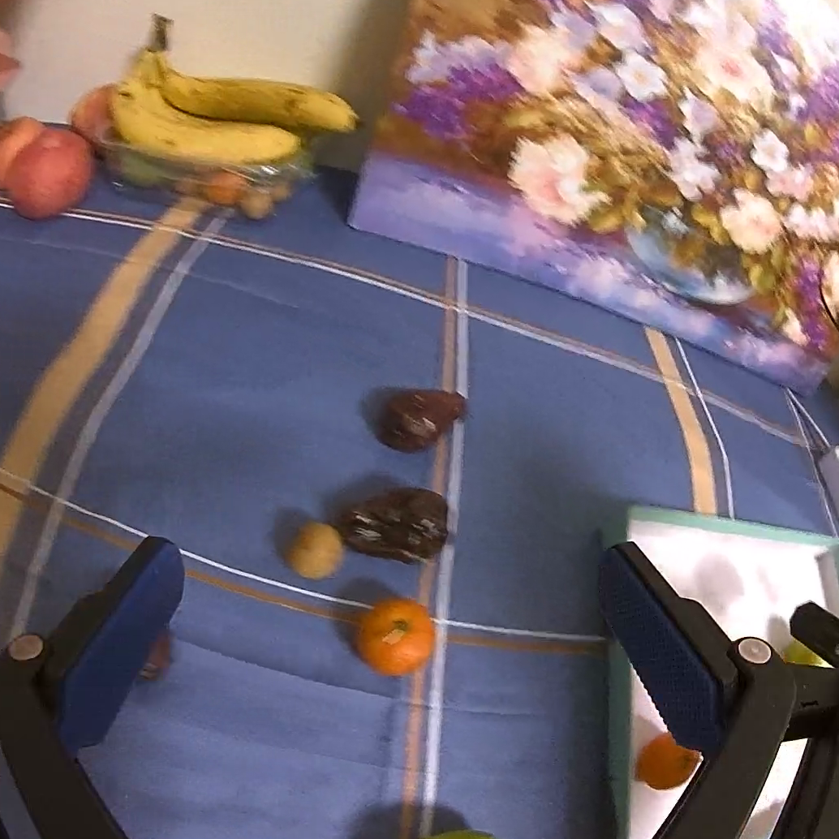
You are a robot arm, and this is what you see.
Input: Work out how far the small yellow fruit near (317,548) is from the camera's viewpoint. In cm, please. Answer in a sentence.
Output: The small yellow fruit near (317,548) sits 21.7 centimetres from the camera.
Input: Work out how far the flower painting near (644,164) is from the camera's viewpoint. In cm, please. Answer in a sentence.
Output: The flower painting near (644,164) sits 34.2 centimetres from the camera.
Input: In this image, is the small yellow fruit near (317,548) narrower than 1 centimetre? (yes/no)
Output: no
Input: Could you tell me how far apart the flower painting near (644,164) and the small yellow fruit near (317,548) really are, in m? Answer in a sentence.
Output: The flower painting near (644,164) and the small yellow fruit near (317,548) are 0.381 metres apart.
